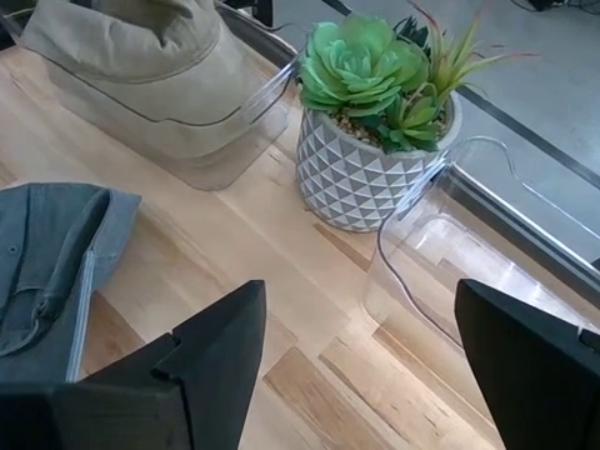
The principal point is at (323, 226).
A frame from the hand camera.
<question>Describe the plant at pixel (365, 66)'s position with the gripper's fingertips as the reference point: three values x, y, z in millimeters, camera axes x right, y down, z forward.</question>
<answer>(16, -135, 187)</answer>
